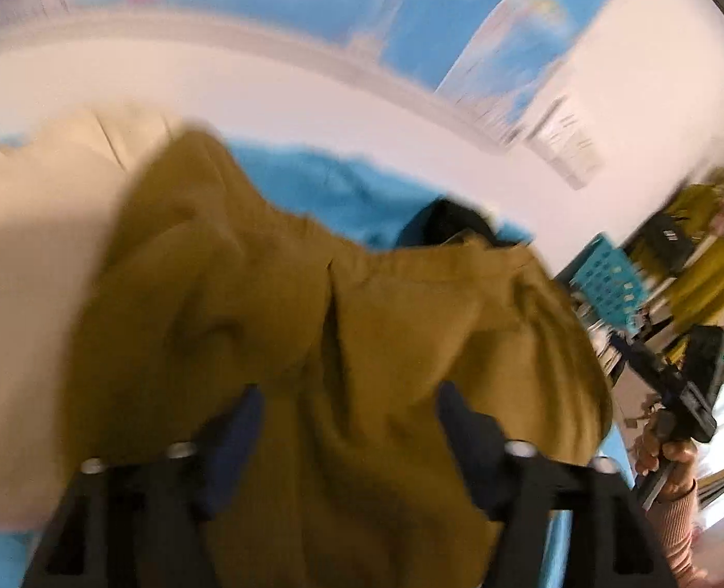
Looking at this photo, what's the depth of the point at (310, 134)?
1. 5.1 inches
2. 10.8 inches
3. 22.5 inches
2

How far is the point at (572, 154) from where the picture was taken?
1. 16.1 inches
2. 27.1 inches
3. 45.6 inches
1

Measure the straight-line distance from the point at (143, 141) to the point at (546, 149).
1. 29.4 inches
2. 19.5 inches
2

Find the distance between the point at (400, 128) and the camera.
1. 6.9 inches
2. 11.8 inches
2

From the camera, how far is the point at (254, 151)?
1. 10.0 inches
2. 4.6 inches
1

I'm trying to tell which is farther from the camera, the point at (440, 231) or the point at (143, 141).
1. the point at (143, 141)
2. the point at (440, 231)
2

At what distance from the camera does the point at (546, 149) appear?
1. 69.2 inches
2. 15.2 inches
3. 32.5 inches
2

